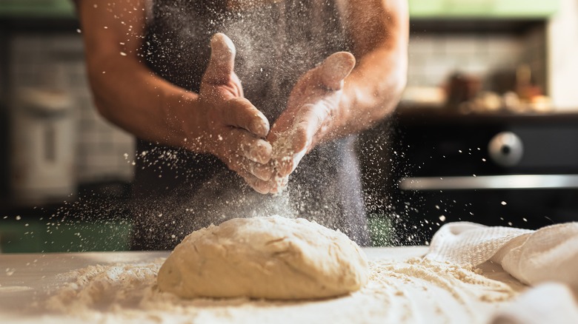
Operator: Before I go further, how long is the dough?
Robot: 0.230 m
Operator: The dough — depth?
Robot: 0.808 m
